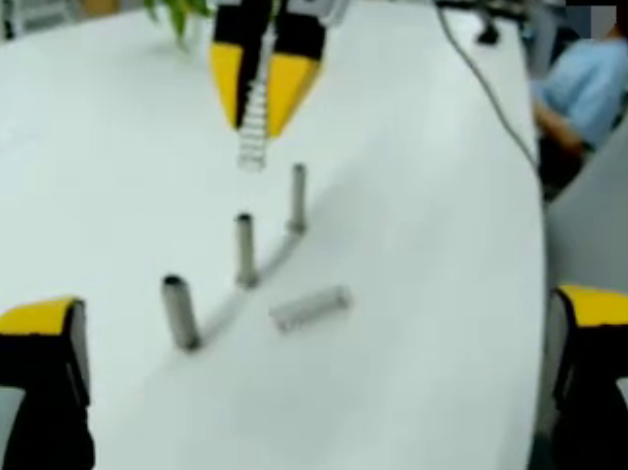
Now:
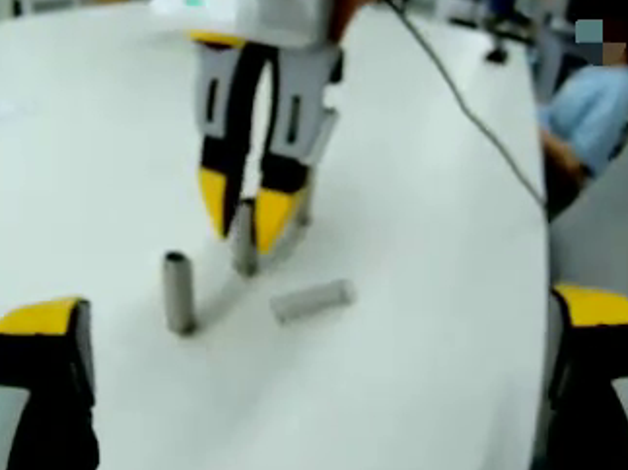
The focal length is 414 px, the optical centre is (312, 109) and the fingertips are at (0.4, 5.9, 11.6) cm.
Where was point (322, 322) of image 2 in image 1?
[322, 329]
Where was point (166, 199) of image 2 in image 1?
[165, 216]
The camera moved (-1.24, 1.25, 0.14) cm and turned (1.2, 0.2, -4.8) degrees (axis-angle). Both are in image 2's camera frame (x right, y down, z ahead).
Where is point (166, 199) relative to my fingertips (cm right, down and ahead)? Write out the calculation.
In image 1: (165, 216)
Lens distortion: too large to triangulate
Depth: about 32.3 cm
Right of the camera: about -12.1 cm
Down from the camera: about 7.5 cm
Offset = (right, down, depth) - fingertips = (-12.1, 7.5, 32.3) - (0.4, 5.9, 11.6) = (-12.5, 1.6, 20.7) cm
Between the fingers? no
